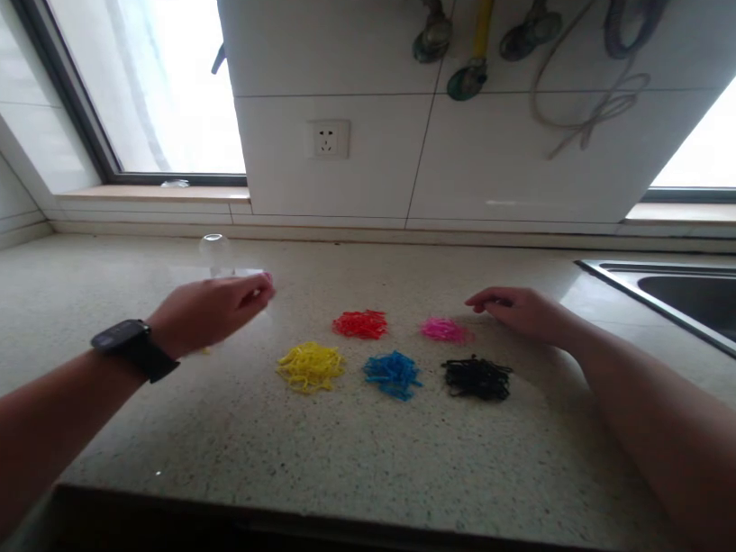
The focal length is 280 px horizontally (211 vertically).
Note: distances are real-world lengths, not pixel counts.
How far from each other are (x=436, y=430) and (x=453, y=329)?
160mm

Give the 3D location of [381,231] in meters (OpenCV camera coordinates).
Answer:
(0.028, -0.139, 0.672)

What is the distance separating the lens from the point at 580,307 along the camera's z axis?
0.510m

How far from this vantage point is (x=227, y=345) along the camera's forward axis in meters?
0.343

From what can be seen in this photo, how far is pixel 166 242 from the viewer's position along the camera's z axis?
0.618 meters

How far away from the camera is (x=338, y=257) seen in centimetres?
59.3

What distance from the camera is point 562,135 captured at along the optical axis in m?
0.535

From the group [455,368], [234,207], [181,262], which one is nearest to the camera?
[455,368]

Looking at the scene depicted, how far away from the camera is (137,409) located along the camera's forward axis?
0.834 feet

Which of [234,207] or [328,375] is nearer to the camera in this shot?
[328,375]

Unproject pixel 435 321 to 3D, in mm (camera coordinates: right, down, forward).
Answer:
(88, 83, 414)

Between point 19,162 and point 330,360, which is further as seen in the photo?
point 19,162

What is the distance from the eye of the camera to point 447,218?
25.98 inches

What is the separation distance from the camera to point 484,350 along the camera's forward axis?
38.3 centimetres

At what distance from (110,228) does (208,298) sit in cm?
66.6

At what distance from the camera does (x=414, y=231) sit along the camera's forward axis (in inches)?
26.70

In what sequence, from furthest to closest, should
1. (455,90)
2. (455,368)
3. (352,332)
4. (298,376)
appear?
(455,90) > (352,332) > (455,368) > (298,376)

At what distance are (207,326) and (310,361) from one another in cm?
13.0

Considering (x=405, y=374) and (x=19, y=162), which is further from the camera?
(x=19, y=162)

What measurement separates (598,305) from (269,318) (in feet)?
1.694

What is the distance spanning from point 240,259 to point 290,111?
386 mm

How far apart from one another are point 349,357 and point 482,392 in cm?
14.3

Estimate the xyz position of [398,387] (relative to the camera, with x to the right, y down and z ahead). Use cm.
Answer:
(2.9, 15.5, 31.5)
